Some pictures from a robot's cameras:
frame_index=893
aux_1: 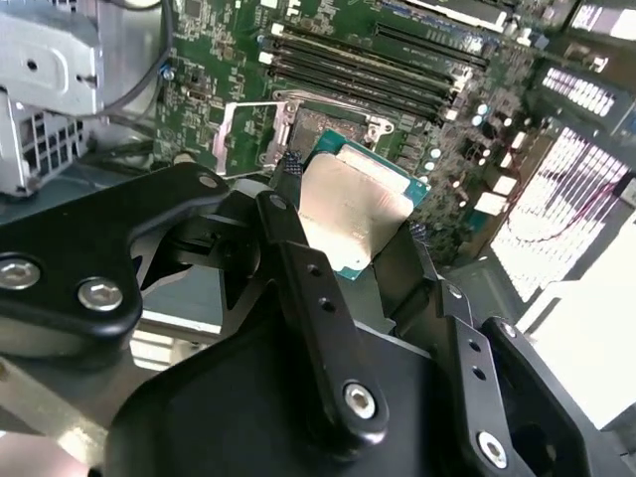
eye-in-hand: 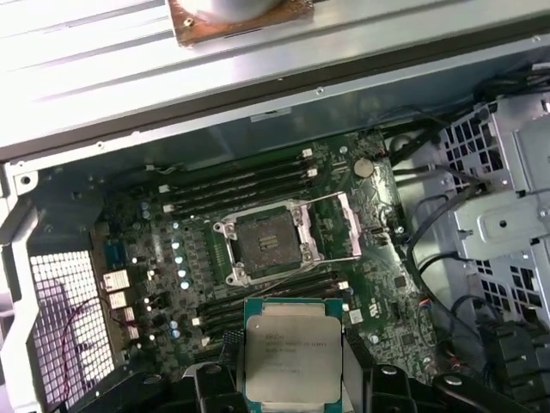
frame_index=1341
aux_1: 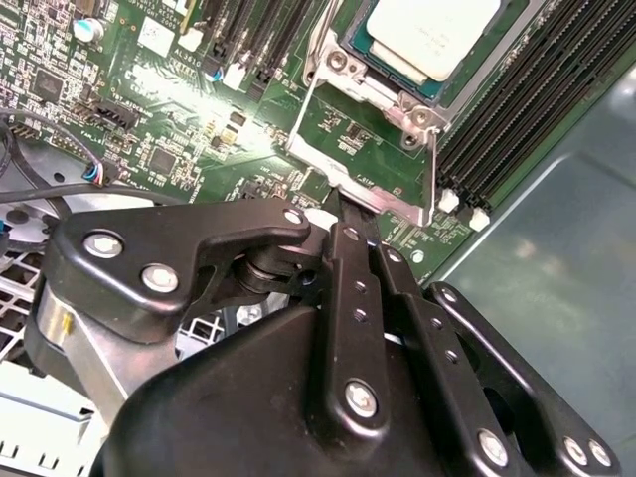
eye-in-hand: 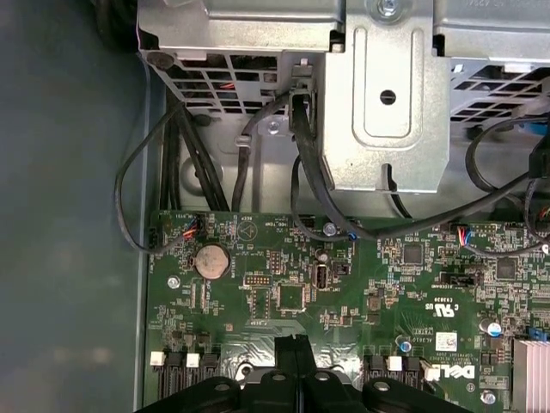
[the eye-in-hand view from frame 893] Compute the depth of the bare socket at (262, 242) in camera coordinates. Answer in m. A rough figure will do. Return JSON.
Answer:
{"result_m": 0.35}
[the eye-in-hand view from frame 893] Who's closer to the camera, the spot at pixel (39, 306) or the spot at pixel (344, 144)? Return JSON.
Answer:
{"result": "spot at pixel (39, 306)"}
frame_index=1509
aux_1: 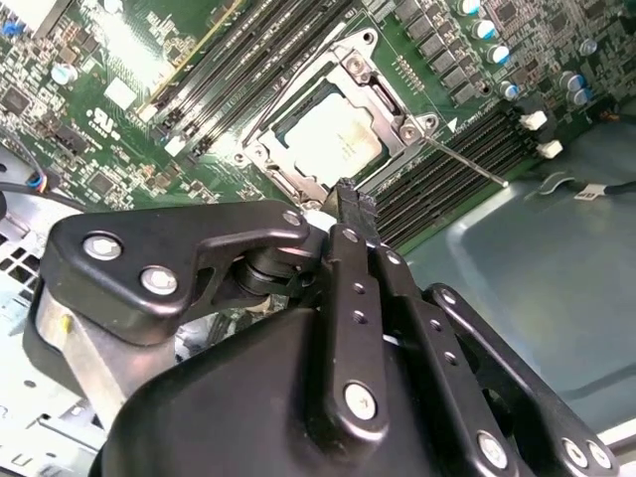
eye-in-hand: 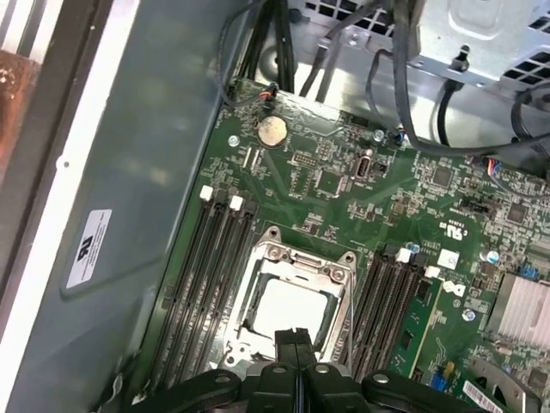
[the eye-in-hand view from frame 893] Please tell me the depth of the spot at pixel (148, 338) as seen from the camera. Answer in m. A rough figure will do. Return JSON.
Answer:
{"result_m": 0.34}
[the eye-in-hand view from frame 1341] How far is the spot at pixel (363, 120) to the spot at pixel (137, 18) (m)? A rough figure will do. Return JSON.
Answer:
{"result_m": 0.10}
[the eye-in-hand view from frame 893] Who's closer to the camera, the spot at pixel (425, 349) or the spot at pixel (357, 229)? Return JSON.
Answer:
{"result": "spot at pixel (357, 229)"}
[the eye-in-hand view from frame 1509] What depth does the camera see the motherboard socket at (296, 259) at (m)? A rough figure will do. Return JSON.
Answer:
{"result_m": 0.23}
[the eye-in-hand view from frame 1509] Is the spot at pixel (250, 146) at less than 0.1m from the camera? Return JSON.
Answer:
{"result": false}
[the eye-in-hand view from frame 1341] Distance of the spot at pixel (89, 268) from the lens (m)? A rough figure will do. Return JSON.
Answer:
{"result_m": 0.15}
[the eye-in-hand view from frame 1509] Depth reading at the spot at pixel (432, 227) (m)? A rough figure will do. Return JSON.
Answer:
{"result_m": 0.24}
